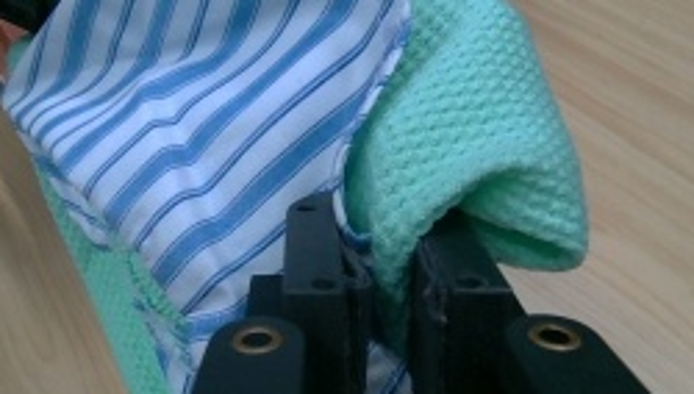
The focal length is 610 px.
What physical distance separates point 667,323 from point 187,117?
0.748 feet

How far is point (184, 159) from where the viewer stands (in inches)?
4.08

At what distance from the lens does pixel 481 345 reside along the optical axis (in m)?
0.075

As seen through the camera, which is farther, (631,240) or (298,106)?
(631,240)

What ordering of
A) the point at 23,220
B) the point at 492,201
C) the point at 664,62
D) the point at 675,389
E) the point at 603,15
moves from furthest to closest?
the point at 603,15 → the point at 664,62 → the point at 23,220 → the point at 675,389 → the point at 492,201

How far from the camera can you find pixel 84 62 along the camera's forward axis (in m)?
0.117

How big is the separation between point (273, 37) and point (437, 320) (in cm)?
5.5

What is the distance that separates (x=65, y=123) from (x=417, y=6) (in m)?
0.070

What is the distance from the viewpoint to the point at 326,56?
0.097 meters

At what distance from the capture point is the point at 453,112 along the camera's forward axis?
89 mm

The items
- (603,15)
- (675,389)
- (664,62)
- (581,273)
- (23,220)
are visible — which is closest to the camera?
(675,389)

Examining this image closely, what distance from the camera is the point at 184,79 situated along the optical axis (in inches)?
4.37

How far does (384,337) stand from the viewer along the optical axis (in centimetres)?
9.4

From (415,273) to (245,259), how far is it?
2.7 centimetres

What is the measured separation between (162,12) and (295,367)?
7.3 cm

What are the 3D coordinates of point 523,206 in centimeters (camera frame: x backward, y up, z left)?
(-9.1, -0.1, -2.6)

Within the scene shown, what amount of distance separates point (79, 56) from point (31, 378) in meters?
0.186

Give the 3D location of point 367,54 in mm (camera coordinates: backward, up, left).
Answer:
(-95, 22, -3)

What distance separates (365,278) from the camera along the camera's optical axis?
0.278ft

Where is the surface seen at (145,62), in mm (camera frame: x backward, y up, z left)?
(-114, 26, 39)

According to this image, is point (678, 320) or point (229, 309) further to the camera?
point (678, 320)

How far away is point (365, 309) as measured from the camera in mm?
83
